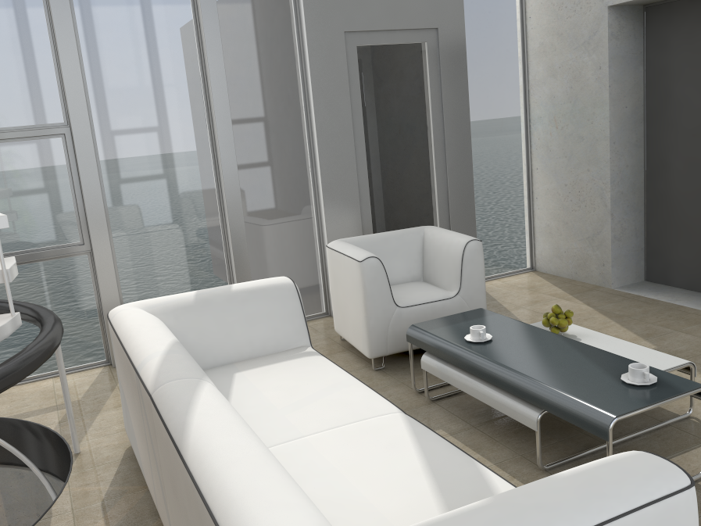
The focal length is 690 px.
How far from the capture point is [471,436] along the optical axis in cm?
322

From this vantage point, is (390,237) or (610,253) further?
(610,253)

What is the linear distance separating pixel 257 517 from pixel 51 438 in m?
2.79

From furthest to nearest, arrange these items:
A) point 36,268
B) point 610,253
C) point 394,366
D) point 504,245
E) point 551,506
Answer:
point 504,245 → point 610,253 → point 36,268 → point 394,366 → point 551,506

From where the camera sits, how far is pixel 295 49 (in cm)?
500

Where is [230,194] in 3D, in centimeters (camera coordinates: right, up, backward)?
(-83, 48, -483)

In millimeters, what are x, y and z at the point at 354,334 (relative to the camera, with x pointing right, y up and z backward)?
(24, -441, -4297)

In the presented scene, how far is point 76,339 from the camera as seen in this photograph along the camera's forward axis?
4649mm

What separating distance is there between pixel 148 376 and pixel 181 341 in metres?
0.95

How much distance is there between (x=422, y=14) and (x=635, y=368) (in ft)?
11.4

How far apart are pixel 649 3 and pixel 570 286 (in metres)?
2.19

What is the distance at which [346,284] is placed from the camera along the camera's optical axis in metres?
4.28

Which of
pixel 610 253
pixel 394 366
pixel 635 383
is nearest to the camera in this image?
pixel 635 383

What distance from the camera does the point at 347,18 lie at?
5007mm

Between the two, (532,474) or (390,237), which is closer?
(532,474)

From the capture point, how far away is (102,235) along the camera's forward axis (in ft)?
14.8

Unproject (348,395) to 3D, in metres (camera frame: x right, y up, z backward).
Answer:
(-0.01, -0.54, -2.85)

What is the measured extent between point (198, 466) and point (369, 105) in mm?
3928

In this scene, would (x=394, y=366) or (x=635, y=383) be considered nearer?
(x=635, y=383)

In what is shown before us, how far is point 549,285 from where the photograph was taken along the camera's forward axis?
5.66m

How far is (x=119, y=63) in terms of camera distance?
451cm

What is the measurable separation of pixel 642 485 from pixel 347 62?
4168mm

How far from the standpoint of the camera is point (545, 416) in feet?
11.0
